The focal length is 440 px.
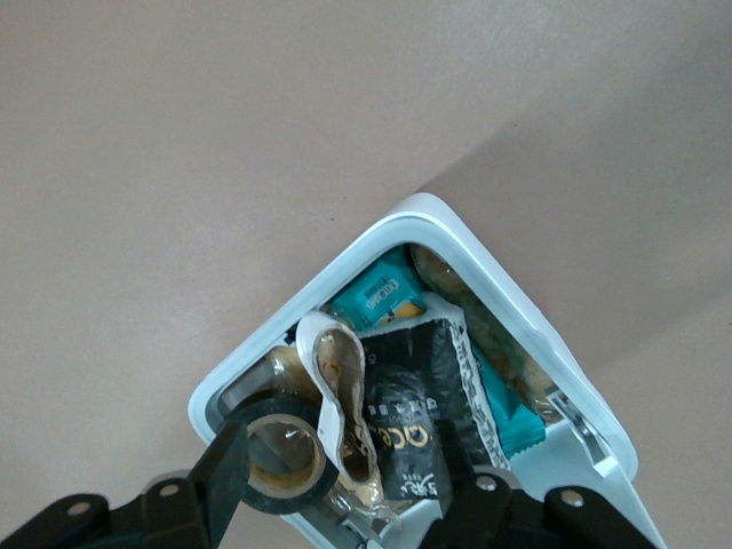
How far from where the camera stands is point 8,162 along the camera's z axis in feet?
1.01

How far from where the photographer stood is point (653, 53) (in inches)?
9.08

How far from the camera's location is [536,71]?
0.24 meters

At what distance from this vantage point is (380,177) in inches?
10.68

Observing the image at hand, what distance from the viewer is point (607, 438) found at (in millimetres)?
170

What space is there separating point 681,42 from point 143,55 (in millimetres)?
306

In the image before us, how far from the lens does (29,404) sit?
37.1 cm

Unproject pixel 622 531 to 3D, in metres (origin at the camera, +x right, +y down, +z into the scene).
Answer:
(0.053, 0.053, 0.092)

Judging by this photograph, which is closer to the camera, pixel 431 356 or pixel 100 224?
pixel 431 356

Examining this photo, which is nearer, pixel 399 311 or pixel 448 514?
pixel 448 514

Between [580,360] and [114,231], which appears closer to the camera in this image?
[580,360]

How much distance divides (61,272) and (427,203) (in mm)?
277

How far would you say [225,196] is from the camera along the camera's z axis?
290 millimetres

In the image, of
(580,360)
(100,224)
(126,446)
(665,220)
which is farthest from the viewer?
(126,446)

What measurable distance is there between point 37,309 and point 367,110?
297 millimetres

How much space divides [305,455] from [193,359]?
0.16 meters

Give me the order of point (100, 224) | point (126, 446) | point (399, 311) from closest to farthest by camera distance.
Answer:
point (399, 311) → point (100, 224) → point (126, 446)

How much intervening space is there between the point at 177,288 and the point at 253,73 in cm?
15.6

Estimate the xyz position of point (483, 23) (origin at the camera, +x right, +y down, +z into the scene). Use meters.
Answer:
(0.062, -0.138, 0.239)

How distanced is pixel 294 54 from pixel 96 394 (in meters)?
0.30

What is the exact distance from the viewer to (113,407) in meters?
0.36

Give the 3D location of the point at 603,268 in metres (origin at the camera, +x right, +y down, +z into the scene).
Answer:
(0.142, -0.005, 0.267)

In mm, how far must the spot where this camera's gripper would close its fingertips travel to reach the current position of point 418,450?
35

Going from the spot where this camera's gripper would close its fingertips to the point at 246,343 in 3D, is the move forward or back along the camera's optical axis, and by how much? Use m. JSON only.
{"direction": "forward", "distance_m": 0.020}

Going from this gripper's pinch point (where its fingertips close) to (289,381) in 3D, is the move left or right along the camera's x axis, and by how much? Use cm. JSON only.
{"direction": "left", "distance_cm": 2.4}

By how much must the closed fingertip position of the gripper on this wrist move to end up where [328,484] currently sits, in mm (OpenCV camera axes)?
(-7, 33, 32)

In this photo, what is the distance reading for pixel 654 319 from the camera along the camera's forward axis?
0.888 ft
